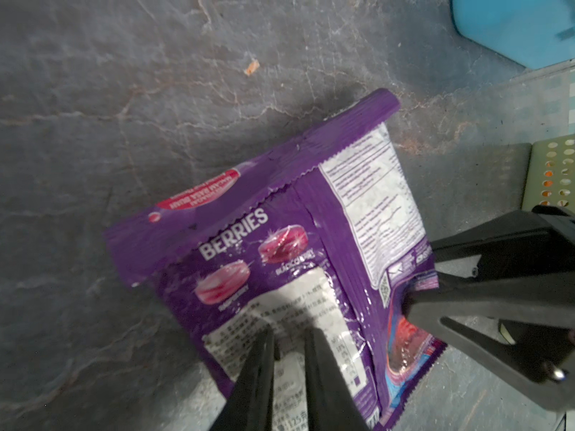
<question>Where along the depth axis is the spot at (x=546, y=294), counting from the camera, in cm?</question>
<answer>10.5 centimetres</answer>
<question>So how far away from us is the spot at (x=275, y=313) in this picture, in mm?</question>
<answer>87 millimetres</answer>
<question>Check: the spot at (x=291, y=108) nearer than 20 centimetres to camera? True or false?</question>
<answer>true</answer>
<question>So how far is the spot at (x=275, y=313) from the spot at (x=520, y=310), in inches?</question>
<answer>4.3 inches</answer>
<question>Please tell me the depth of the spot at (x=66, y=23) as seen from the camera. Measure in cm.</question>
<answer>7.0 centimetres</answer>
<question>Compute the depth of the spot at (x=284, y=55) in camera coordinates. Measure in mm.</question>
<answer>114 millimetres</answer>
